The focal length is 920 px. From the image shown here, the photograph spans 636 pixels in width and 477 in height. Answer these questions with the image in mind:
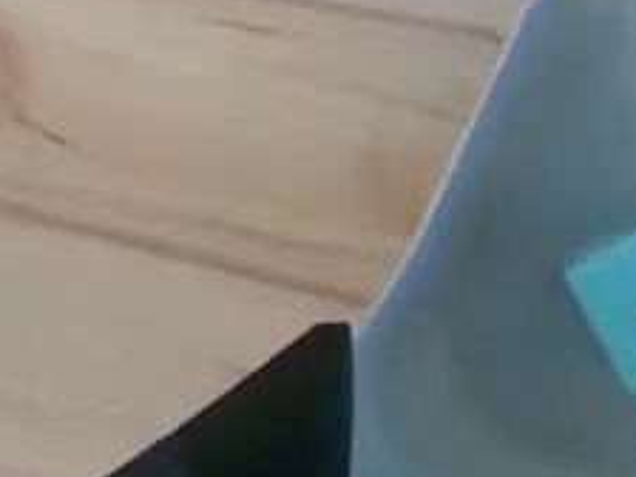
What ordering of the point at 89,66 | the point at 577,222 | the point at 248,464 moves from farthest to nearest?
the point at 89,66, the point at 577,222, the point at 248,464

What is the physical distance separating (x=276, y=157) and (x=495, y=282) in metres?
0.063

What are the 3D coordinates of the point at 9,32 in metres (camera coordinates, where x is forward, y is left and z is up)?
(0.254, 0.081, 0.055)

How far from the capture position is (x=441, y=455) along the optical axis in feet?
0.760

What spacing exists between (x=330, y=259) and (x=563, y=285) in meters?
0.059

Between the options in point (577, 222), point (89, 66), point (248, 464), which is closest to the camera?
point (248, 464)

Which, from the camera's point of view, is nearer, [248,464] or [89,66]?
[248,464]

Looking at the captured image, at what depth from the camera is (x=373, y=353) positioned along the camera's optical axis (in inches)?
9.16

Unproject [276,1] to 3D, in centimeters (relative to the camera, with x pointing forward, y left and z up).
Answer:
(23.1, 1.0, 5.9)

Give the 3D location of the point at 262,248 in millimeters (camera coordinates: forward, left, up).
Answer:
(240, 13, -2)

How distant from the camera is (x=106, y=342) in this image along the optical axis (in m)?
0.258

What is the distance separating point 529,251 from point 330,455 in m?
0.140

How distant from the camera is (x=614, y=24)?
0.674ft

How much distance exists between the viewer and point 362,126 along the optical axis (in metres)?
0.228

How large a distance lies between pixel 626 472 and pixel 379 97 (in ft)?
0.359

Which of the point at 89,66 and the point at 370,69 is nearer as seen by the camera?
the point at 370,69

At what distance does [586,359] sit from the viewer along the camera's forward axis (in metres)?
0.218

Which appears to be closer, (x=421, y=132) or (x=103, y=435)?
(x=421, y=132)

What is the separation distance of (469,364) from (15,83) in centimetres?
14.2

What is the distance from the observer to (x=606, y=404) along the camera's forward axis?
0.714 feet

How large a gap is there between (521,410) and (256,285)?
0.074 meters

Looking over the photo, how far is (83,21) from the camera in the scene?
248mm

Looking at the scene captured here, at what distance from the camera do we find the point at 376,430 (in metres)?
0.235
